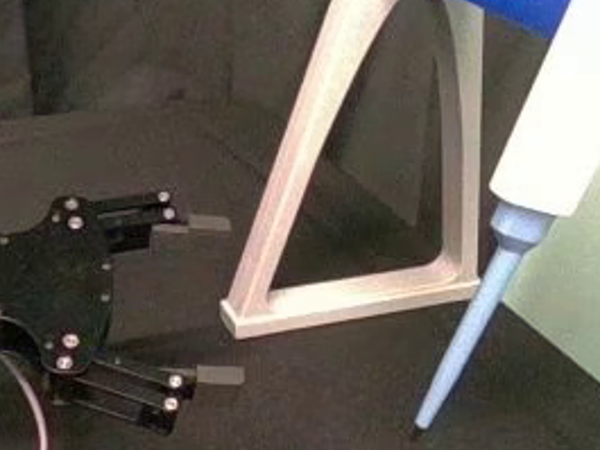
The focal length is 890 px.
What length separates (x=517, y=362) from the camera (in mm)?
517

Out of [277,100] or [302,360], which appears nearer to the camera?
[302,360]

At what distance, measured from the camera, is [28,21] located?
0.733 meters

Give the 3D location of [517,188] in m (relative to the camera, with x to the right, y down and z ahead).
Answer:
(0.070, -0.011, 0.313)

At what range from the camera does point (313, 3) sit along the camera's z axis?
0.819 metres

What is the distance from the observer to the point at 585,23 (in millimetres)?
298

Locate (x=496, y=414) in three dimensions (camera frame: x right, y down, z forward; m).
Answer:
(0.100, 0.099, 0.475)

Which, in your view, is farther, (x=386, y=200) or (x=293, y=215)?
(x=386, y=200)

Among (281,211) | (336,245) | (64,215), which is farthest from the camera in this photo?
(336,245)

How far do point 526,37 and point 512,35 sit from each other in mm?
12

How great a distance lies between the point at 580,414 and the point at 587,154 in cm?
21.5

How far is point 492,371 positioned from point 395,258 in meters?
0.120

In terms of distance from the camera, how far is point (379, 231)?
2.084 ft

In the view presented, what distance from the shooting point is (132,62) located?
31.27 inches

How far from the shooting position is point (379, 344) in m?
0.520

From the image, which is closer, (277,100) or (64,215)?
(64,215)

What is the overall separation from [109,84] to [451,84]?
0.387m

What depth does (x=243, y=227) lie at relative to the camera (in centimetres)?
62.0

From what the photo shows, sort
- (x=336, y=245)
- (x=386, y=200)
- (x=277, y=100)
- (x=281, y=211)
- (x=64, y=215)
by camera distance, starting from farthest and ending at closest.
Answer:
(x=386, y=200) > (x=277, y=100) > (x=336, y=245) > (x=281, y=211) > (x=64, y=215)

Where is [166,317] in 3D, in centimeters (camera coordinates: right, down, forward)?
(-7.8, 5.4, 51.9)

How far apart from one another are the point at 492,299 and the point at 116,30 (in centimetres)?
52.7

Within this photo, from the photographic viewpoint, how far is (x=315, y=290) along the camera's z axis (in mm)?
540

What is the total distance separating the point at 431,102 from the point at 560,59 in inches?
23.27
